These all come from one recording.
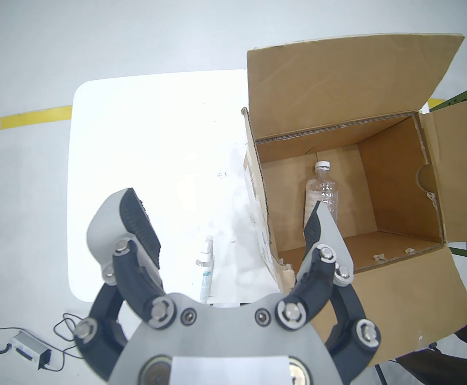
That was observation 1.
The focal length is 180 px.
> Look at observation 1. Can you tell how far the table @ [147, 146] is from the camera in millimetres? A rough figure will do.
439 mm or so.
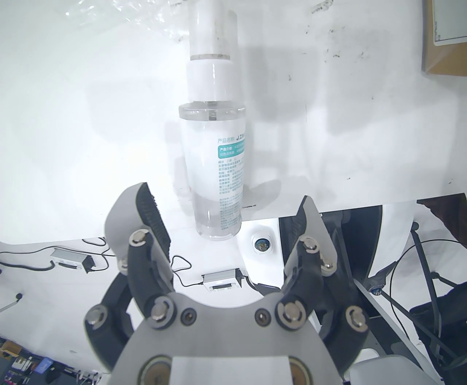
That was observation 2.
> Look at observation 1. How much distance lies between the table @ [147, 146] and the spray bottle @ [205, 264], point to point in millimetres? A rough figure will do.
Estimated: 326 mm.
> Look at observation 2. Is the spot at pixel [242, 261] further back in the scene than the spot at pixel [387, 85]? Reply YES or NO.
YES
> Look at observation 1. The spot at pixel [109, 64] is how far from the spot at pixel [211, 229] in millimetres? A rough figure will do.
About 1373 mm, straight-line.
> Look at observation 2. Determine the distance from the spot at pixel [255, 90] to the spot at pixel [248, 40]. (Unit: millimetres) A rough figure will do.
It comes to 27 mm.
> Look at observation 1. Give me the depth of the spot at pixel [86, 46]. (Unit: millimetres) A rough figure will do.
Around 1094 mm.
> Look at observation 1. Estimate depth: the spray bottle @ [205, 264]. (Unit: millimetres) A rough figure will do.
Around 390 mm.
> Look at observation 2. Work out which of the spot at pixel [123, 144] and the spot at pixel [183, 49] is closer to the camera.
I'd say the spot at pixel [183, 49].
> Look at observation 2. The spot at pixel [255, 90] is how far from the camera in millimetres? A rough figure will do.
Roughly 112 mm.
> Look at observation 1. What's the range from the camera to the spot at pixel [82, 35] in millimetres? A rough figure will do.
About 1099 mm.
